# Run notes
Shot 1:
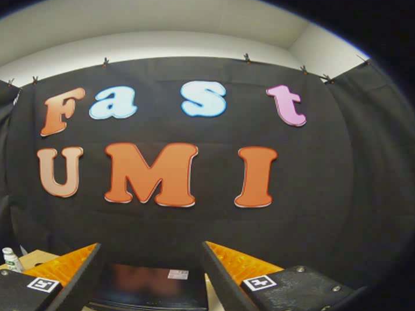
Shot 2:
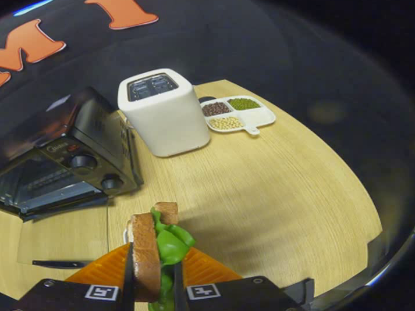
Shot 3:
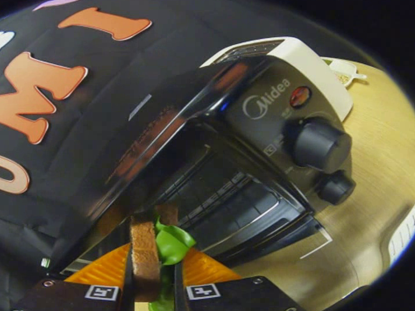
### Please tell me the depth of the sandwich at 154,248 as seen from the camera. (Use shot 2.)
10.6 cm

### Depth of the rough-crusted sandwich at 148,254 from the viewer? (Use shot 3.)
9.9 cm

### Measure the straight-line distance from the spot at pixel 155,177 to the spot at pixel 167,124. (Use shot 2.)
11.4 cm

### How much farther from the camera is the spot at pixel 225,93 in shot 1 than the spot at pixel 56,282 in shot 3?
75.5 cm

